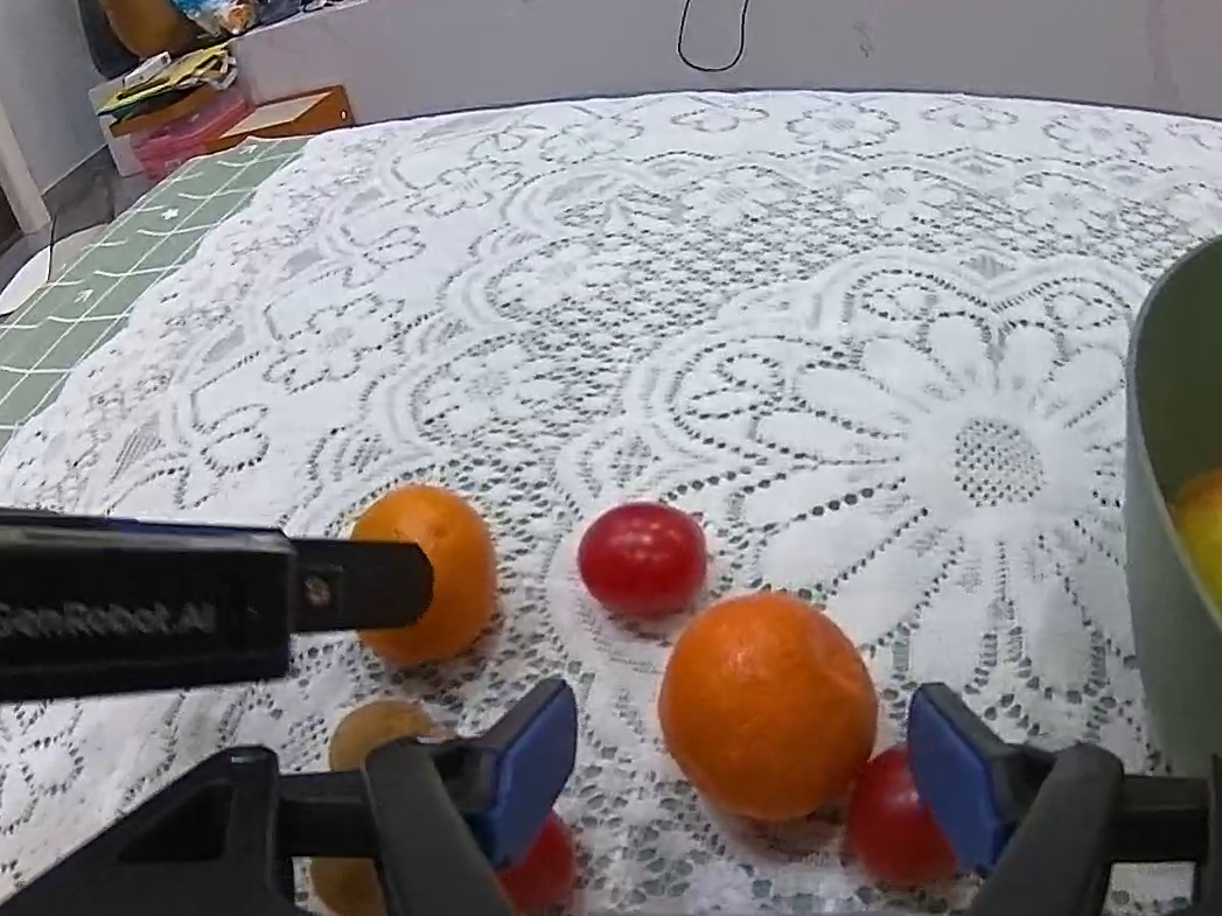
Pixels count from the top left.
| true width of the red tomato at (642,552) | 33 millimetres |
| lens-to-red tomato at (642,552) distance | 216 millimetres |
